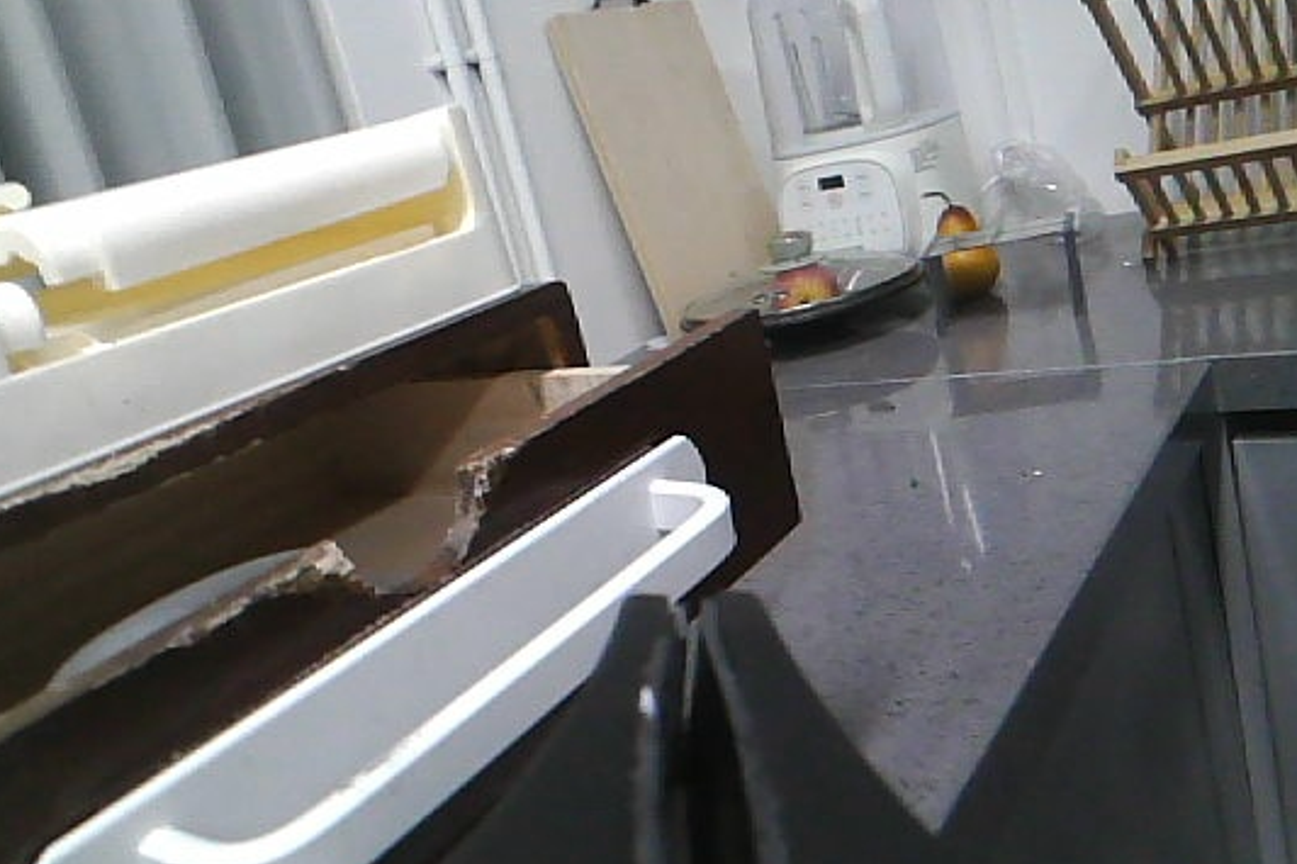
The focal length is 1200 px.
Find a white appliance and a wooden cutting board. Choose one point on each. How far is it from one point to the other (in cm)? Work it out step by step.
White appliance: pixel (845, 32), depth ≈ 134.5 cm
Wooden cutting board: pixel (646, 83), depth ≈ 138.3 cm
Difference across the image ≈ 23.0 cm
Depth difference = 138.3 - 134.5 = 3.8 cm
Straight-line distance = √(difference across the image² + depth difference²) = √(23.0² + 3.8²) = 23.3 cm
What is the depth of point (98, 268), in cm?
32.8
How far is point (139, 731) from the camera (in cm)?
22.4
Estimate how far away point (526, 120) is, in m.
1.25
